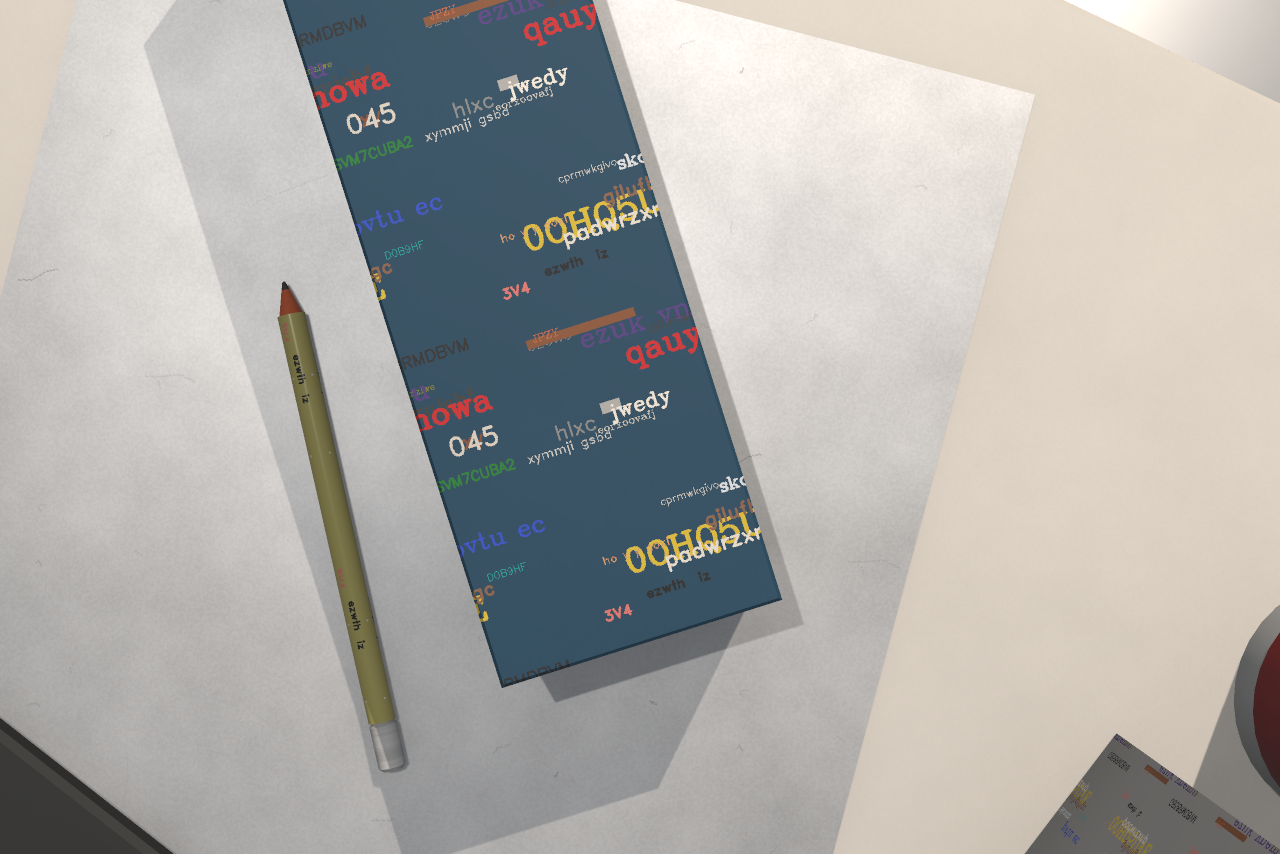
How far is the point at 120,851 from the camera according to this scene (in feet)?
1.48

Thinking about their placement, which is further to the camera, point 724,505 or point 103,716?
point 103,716

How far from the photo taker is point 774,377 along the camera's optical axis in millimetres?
456

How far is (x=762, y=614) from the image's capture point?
457 mm

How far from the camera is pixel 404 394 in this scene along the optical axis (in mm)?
457

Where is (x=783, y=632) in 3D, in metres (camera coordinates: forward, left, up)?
(0.457, -0.039, -0.056)

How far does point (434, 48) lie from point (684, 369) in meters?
0.09

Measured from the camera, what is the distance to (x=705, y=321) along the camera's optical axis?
1.497ft

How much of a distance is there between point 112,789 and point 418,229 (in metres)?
0.18

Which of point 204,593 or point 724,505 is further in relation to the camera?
point 204,593

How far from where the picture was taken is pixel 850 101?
45.5 cm

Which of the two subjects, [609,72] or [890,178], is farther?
[890,178]

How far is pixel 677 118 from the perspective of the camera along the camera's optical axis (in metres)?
0.46

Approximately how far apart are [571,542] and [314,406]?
9.8cm

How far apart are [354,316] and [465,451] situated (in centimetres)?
8.4

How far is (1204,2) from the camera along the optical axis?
1320mm

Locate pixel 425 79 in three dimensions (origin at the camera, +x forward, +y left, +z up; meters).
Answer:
(0.389, 0.049, 0.080)

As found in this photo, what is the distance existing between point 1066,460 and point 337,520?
0.20 m

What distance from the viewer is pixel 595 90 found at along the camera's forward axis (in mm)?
389

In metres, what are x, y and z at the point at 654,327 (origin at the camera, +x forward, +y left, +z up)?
(0.390, -0.003, 0.023)

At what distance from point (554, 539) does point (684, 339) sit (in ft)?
0.18
